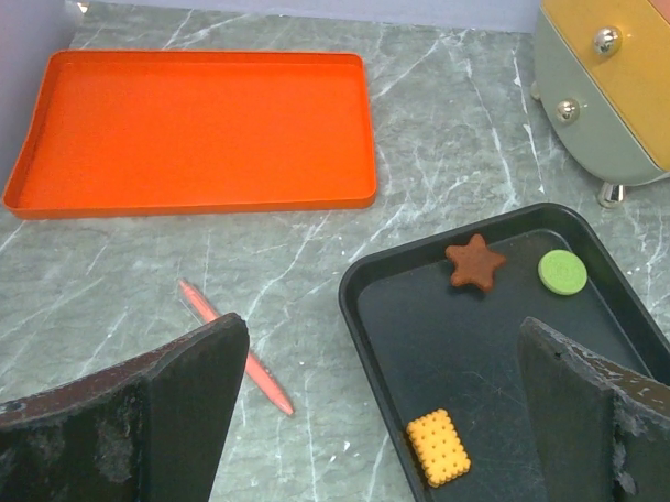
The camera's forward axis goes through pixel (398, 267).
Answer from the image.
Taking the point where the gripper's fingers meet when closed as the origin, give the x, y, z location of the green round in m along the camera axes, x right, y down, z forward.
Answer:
0.154, -0.011, 0.276
